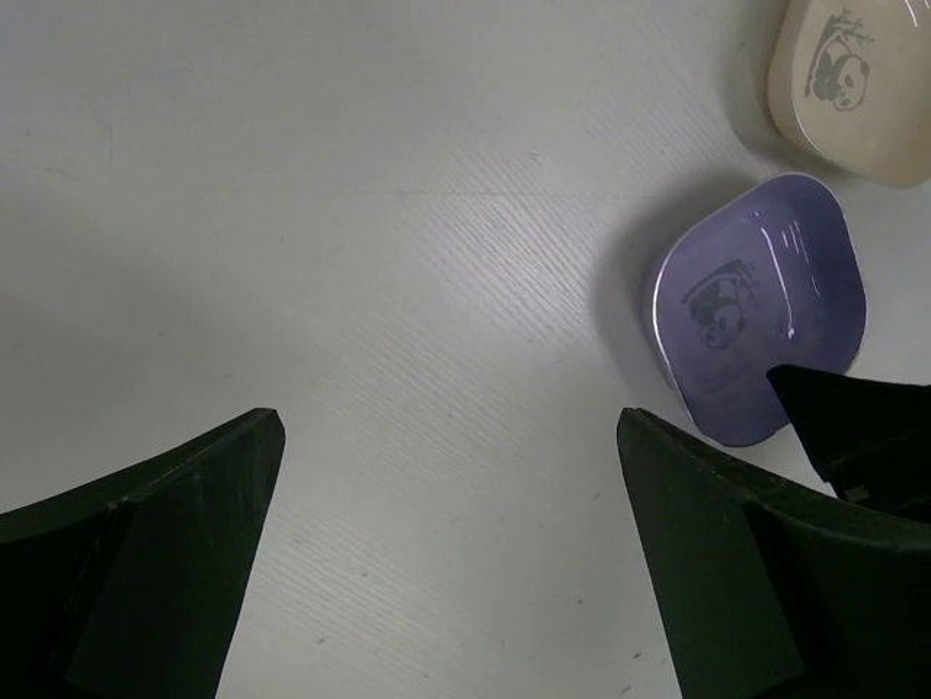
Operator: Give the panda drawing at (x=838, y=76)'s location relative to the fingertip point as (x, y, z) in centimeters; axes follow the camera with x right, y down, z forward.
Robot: (23.6, -19.2, 20.2)
